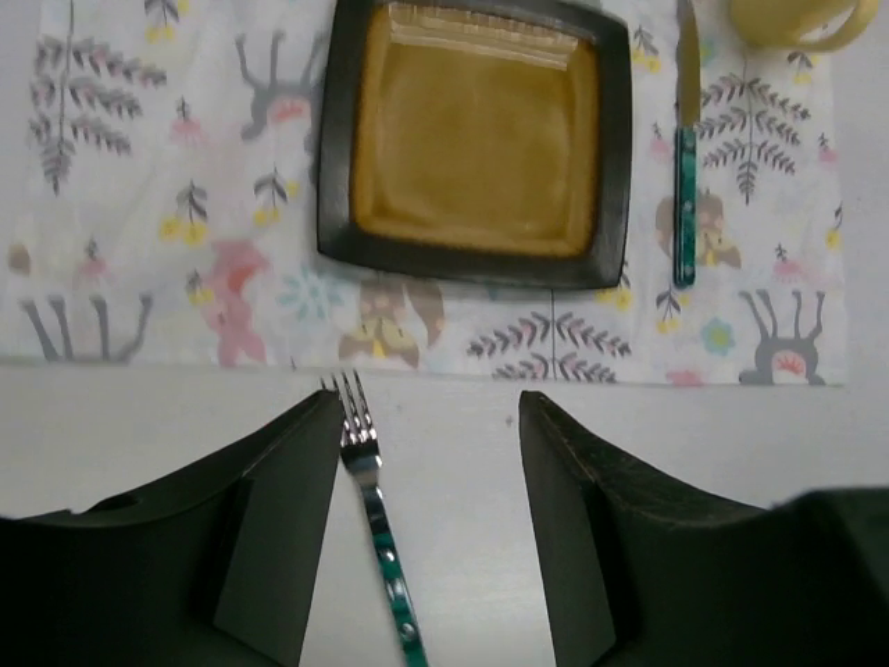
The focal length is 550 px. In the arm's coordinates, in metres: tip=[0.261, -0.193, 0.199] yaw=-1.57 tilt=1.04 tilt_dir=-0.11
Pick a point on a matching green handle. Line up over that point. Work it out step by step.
Matching green handle: pixel (372, 514)
Going straight down, the gripper lands at: (384, 410)
Gap right in the image ≈ -0.007 m
Gap up in the image ≈ -0.061 m
Image right, in the arm's axes = (cos(yaw), sin(yaw)) = (cos(-1.57), sin(-1.57)) = (0.001, -1.000)
Image up, in the arm's axes = (-sin(yaw), cos(yaw)) = (1.000, 0.001)
Move = gap right * image right + gap up * image up = -0.007 * (0.001, -1.000) + (-0.061) * (1.000, 0.001) = (-0.061, 0.007) m
Target = tip + move = (0.261, -0.193) + (-0.061, 0.007) = (0.200, -0.186) m
Length of the move = sqrt((-0.061)^2 + 0.007^2) = 0.061 m
Lined up already (within 0.02 m)? 0.061 >= 0.02, so no
